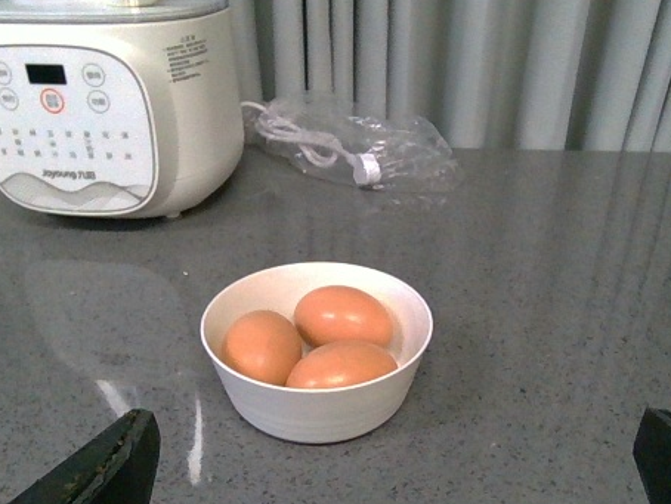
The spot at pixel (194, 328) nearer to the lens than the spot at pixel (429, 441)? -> no
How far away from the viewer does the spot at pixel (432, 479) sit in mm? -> Its depth is about 262 millimeters.
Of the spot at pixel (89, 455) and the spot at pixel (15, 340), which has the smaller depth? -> That's the spot at pixel (89, 455).
